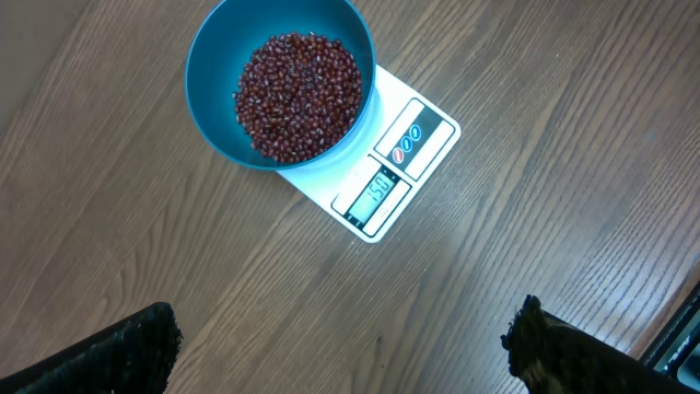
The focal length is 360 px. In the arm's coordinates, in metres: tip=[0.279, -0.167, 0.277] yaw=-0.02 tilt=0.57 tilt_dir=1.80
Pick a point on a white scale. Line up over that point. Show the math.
White scale: pixel (363, 182)
Where the gripper would land: (392, 254)
Error right in the image ≈ -0.028 m
Error up in the image ≈ 0.074 m
Image right, in the arm's axes = (cos(yaw), sin(yaw)) = (cos(-0.02), sin(-0.02)) = (1.000, -0.020)
Image up, in the arm's axes = (-sin(yaw), cos(yaw)) = (0.020, 1.000)
Move = error right * image right + error up * image up = -0.028 * (1.000, -0.020) + 0.074 * (0.020, 1.000) = (-0.027, 0.075) m
New position = tip + move = (0.279, -0.167) + (-0.027, 0.075) = (0.252, -0.092) m
Length of the move = sqrt((-0.027)^2 + 0.075^2) = 0.080 m
Lined up before the move (within 0.02 m)? 0.080 >= 0.02, so no
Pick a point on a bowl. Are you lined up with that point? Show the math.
Bowl: pixel (242, 23)
Where the gripper would land: (392, 254)
Error right in the image ≈ -0.137 m
Error up in the image ≈ 0.219 m
Image right, in the arm's axes = (cos(yaw), sin(yaw)) = (cos(-0.02), sin(-0.02)) = (1.000, -0.020)
Image up, in the arm's axes = (-sin(yaw), cos(yaw)) = (0.020, 1.000)
Move = error right * image right + error up * image up = -0.137 * (1.000, -0.020) + 0.219 * (0.020, 1.000) = (-0.133, 0.222) m
New position = tip + move = (0.279, -0.167) + (-0.133, 0.222) = (0.146, 0.055) m
Length of the move = sqrt((-0.133)^2 + 0.222^2) = 0.259 m
Lined up (within 0.02 m)? 0.259 >= 0.02, so no
